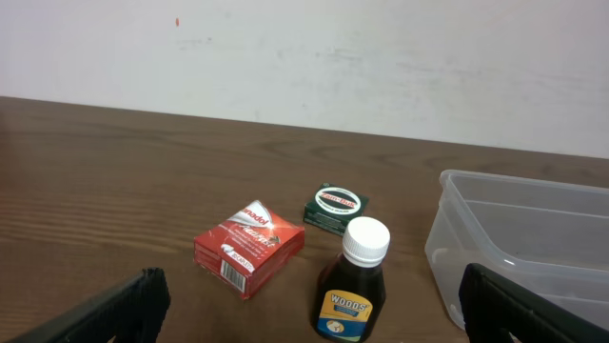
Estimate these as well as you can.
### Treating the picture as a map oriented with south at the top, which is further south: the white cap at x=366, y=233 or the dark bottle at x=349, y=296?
the white cap

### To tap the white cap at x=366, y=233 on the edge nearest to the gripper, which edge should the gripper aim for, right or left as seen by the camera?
left

